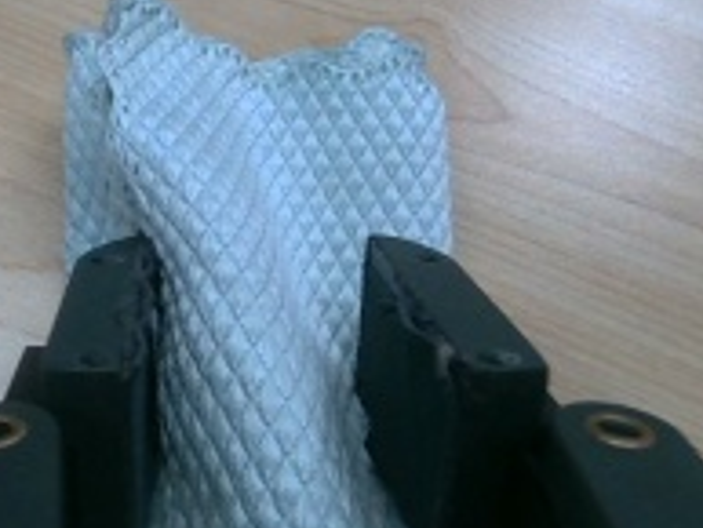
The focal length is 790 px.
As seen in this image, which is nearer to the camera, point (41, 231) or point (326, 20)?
point (41, 231)

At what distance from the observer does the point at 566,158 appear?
0.149 metres

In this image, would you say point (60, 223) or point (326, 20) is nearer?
point (60, 223)

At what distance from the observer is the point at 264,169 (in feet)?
0.356

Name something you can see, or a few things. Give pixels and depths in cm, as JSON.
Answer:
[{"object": "quilted cloth", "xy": [253, 140], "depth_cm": 11.1}]

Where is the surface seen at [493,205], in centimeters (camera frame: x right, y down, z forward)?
(2.3, -1.0, 14.1)

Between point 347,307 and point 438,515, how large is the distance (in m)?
0.032

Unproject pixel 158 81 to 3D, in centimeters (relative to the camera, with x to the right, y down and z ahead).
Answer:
(-2.6, -2.4, 10.4)

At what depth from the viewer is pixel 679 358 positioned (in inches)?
5.18

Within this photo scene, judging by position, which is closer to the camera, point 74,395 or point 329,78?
point 74,395

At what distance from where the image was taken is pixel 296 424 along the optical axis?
0.084 meters

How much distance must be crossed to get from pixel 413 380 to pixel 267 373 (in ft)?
0.050

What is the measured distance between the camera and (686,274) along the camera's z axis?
5.53 inches

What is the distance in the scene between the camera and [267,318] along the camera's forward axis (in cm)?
8.9

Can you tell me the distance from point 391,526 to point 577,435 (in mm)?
26

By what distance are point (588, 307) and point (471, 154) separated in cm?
3.3

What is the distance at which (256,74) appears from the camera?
0.123 metres

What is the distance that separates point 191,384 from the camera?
3.30 inches
